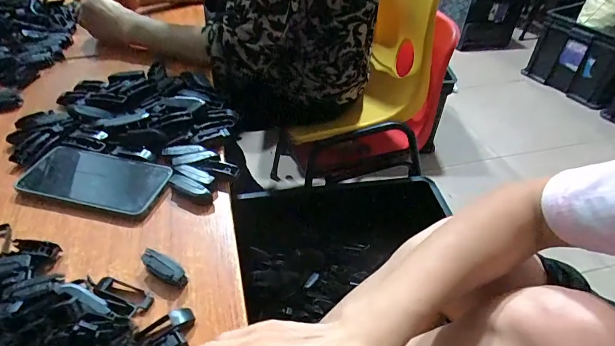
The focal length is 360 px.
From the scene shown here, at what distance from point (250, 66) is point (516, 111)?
1.330 meters

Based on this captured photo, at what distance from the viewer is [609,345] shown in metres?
0.244

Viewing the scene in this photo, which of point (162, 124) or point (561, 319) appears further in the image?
point (162, 124)

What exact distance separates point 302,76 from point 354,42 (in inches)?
4.96

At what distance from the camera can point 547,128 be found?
150.3cm

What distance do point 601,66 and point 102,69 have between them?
190.6 centimetres

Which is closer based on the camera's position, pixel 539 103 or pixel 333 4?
pixel 333 4

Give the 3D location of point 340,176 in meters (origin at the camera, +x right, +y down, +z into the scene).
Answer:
(0.079, 0.008, 0.869)

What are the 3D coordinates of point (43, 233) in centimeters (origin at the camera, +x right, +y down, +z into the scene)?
(-27.6, 6.3, 38.1)

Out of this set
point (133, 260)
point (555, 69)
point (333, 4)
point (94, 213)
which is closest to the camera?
point (133, 260)

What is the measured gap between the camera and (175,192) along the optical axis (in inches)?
16.42

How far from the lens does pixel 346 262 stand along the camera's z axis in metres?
0.829

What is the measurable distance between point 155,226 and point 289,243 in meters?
0.462

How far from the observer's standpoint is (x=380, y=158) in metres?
0.880

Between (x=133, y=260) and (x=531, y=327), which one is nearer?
(x=531, y=327)

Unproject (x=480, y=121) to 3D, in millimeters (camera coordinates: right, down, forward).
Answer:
(677, -202, 1424)

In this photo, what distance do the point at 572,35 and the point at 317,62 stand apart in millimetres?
1557

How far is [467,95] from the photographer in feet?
5.033

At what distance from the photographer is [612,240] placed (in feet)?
0.840

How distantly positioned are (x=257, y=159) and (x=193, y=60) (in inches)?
27.62

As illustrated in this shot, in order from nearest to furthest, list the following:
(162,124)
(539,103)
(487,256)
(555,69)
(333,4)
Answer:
(487,256) → (162,124) → (333,4) → (539,103) → (555,69)

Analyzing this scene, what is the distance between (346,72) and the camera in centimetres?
76.6

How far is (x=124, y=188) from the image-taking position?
419 millimetres
